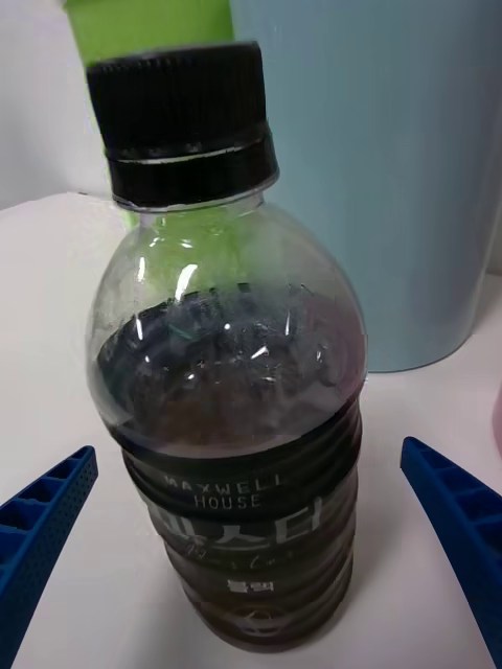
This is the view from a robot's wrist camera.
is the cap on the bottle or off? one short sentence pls The black cap is on the bottle.
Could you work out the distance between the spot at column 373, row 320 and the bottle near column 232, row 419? around 18.4 centimetres
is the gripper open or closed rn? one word Open
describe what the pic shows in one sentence A clear plastic Maxwell House bottle with dark liquid inside stands on a white surface between two blue gripper fingers, with a light blue container and a green object behind it.
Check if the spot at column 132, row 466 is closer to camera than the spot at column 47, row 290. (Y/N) Y
